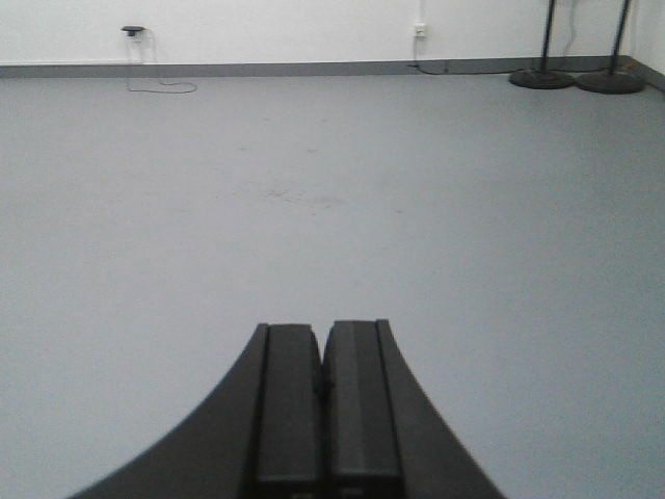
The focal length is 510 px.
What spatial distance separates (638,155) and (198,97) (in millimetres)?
2508

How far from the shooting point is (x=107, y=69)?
3842 mm

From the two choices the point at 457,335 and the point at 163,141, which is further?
the point at 163,141

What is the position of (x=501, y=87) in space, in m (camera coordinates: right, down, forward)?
(1.132, -0.892, 3.295)

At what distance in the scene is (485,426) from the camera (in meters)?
1.127

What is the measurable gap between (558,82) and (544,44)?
0.935 ft

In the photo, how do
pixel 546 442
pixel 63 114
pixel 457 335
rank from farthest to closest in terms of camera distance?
pixel 63 114
pixel 457 335
pixel 546 442

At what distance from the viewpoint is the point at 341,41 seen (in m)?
3.609

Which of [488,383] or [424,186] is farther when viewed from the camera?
[424,186]

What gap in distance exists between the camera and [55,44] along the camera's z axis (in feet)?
12.423

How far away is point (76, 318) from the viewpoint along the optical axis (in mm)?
1479

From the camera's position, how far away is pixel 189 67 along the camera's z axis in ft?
12.416

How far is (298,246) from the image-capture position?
1.769 m

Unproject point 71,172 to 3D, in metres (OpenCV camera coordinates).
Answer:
(-1.165, -0.258, 2.387)

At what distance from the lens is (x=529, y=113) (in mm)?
2859

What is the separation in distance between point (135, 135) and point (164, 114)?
0.350 metres

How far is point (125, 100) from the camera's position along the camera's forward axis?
3372 mm

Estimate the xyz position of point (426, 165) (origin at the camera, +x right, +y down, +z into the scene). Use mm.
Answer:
(463, -279, 2311)

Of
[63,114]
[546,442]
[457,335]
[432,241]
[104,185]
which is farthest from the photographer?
[63,114]

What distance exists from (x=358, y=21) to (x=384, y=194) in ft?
6.363

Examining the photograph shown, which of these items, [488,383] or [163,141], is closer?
[488,383]

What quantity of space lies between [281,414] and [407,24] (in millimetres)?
3745

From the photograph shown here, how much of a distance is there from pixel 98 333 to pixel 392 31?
2.903 m
